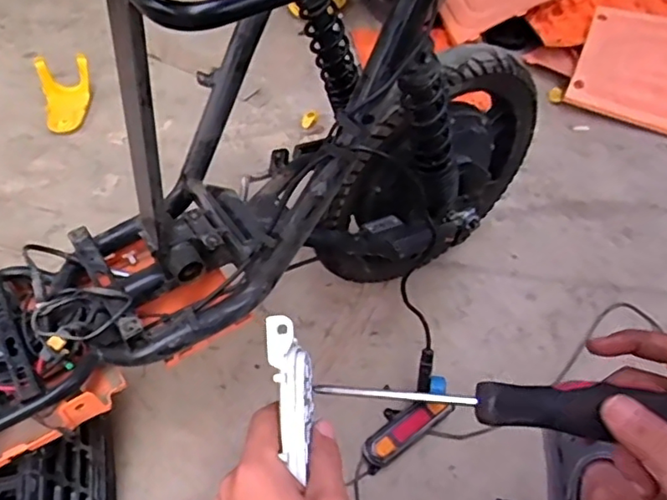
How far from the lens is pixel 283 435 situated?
0.319m

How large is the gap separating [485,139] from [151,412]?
26.15 inches

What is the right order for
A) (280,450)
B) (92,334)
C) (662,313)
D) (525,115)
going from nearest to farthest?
(280,450) < (92,334) < (525,115) < (662,313)

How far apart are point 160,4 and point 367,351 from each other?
66.4 centimetres

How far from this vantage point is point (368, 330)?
0.991 metres

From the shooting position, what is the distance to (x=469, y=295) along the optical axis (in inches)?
41.05

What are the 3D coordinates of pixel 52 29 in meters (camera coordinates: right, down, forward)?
(-0.753, -0.582, 1.524)

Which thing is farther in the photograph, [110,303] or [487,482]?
[487,482]

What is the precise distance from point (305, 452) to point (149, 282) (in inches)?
16.73

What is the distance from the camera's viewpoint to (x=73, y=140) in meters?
1.243

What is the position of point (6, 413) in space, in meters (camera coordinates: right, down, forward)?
(-0.352, 0.175, 0.567)

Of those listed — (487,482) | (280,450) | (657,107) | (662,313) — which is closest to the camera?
(280,450)

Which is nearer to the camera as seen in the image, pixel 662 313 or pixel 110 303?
pixel 110 303

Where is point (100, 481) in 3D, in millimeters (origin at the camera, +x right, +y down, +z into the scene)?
(-307, 304, 701)

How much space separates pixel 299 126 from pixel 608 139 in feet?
2.189

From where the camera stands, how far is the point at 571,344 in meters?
0.989

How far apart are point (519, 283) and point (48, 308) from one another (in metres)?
0.787

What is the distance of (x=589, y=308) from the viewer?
1.050 meters

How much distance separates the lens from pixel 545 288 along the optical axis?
3.515 feet

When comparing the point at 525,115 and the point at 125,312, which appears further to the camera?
the point at 525,115

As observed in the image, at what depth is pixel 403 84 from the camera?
0.601m

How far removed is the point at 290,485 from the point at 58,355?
40.4 cm

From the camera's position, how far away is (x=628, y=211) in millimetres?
1223
